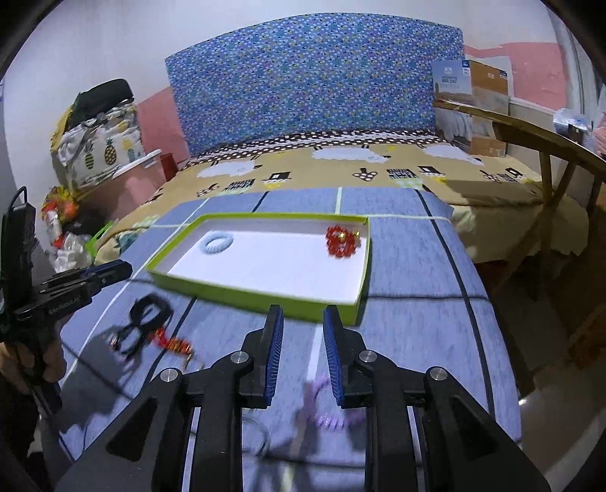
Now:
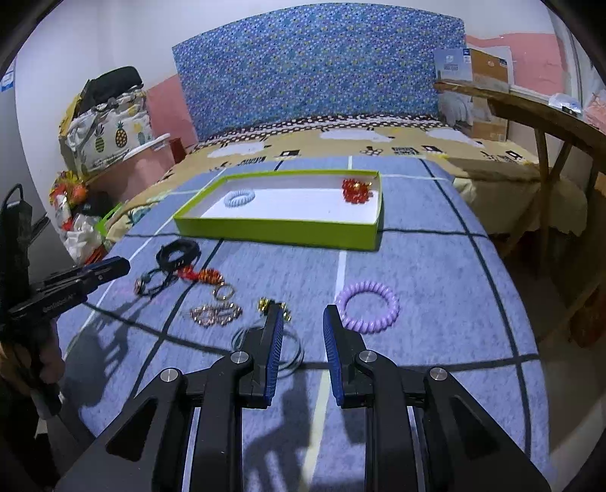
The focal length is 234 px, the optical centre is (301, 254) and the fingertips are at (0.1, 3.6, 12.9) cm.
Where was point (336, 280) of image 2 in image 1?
[308, 363]
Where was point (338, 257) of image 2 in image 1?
[314, 334]
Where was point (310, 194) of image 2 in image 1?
[291, 242]
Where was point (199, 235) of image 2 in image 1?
[173, 288]
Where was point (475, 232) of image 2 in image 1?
[474, 293]
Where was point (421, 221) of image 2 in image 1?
[413, 282]
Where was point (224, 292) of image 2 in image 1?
[194, 365]
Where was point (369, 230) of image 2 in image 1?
[349, 309]
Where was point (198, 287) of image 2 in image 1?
[168, 357]
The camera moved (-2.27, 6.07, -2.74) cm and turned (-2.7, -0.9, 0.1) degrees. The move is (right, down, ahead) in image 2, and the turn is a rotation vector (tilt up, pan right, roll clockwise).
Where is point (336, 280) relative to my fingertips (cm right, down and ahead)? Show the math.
Same point in image 1: (308, 363)
Lens distortion: too large to triangulate
Estimated depth ≈ 21.4 cm
Right of the camera = (x - centre x) * depth / focal length = (336 - 301) * 21.4 / 234 = 3.2 cm
Down from the camera = (y - centre y) * depth / focal length = (280 - 254) * 21.4 / 234 = 2.4 cm
From the fingertips = (right, down, depth) - fingertips = (3.2, 2.4, 21.4) - (0.1, 3.6, 12.9) = (3.1, -1.2, 8.5) cm
Is that point where the fingertips would close? no
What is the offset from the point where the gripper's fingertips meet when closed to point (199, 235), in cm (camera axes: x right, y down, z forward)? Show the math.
Same point in image 1: (173, 288)
Lens distortion: too large to triangulate
Estimated depth ≈ 30.4 cm
Right of the camera ≈ -14.2 cm
Down from the camera ≈ -2.6 cm
From the fingertips = (right, down, depth) - fingertips = (-14.2, -2.6, 30.4) - (0.1, 3.6, 12.9) = (-14.3, -6.2, 17.5) cm
Is that point where the fingertips would close? no
